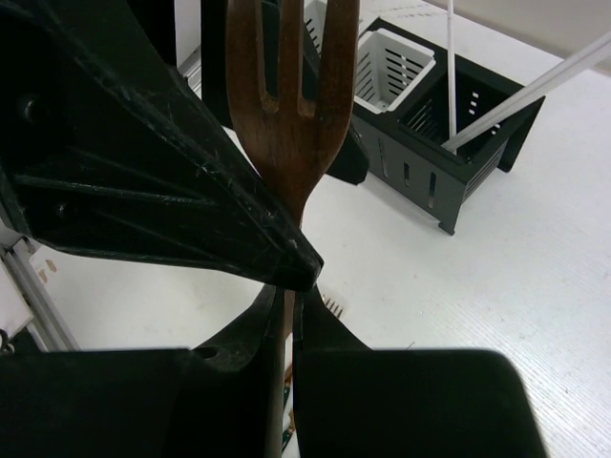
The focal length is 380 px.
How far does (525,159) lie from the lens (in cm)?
43.4

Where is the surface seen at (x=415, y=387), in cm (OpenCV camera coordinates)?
(0.9, 1.3, 3.1)

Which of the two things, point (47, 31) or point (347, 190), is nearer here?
point (47, 31)

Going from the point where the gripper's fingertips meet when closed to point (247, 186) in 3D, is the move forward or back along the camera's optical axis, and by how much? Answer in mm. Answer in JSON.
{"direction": "back", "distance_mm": 57}

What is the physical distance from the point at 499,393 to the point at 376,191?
1.468ft

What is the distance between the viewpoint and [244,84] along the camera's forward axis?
97 millimetres

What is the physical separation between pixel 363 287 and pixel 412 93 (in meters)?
0.213

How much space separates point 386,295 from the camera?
42.2 cm

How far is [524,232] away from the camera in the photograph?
407 millimetres

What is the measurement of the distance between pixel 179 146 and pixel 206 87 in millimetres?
82

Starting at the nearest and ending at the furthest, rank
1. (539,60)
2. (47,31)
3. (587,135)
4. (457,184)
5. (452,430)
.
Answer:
(452,430)
(47,31)
(457,184)
(587,135)
(539,60)

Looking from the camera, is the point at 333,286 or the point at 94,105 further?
the point at 333,286

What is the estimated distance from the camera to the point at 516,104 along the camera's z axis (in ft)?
1.014

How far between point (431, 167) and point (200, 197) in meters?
0.276

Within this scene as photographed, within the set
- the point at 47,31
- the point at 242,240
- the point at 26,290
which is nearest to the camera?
the point at 47,31

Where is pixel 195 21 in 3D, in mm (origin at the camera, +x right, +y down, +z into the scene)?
(-210, -394, 700)

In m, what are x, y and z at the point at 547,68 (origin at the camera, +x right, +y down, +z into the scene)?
(0.300, -0.205, 0.466)

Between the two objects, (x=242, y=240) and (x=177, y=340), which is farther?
(x=177, y=340)

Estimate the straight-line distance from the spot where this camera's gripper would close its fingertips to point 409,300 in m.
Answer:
0.295

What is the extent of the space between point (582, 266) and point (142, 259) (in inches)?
16.87

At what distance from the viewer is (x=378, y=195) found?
1.529 ft

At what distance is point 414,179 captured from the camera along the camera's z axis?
14.91 inches

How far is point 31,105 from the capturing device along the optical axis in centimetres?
7.9

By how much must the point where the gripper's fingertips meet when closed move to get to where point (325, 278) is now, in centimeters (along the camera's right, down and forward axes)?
(2.6, 3.6, 29.8)

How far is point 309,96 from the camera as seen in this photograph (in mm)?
137

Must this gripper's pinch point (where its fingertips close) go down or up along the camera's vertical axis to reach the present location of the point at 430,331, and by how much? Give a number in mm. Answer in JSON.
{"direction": "down", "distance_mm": 86}
